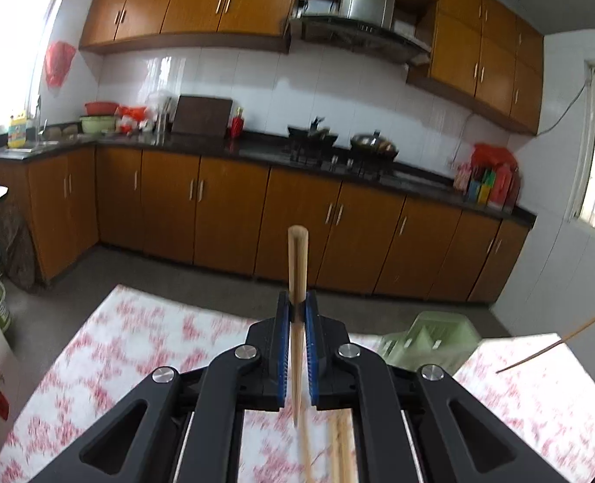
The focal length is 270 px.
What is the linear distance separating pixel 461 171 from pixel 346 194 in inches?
45.37

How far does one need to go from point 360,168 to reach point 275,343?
1.534 m

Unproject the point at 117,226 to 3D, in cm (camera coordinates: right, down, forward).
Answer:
(-117.3, -8.9, 146.6)

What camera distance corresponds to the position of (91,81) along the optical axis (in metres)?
1.439

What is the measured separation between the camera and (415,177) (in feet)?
6.111

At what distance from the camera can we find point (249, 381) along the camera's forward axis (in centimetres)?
7.1

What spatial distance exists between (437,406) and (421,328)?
31.2cm

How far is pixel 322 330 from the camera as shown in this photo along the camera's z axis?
0.094m

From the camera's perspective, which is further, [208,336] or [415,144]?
[415,144]

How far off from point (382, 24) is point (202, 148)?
1.344 metres

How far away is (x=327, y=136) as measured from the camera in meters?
1.428

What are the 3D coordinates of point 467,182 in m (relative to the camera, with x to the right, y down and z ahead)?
(1.346, -0.460, 1.781)

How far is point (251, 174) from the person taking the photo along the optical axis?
52.87 inches

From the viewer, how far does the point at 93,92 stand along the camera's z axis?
1.525 m

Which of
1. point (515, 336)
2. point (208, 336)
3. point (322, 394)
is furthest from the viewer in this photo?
point (515, 336)

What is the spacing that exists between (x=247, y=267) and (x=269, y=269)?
134 mm

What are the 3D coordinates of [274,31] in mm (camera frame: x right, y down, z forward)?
(-133, -1193, 1176)

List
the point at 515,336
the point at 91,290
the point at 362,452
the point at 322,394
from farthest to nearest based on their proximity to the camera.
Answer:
the point at 515,336 → the point at 91,290 → the point at 322,394 → the point at 362,452

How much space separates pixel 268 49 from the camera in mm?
1479

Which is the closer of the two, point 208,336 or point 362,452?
point 362,452

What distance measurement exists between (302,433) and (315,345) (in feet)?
0.940

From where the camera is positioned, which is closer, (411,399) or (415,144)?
(411,399)

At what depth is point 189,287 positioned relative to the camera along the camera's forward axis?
1.453 metres
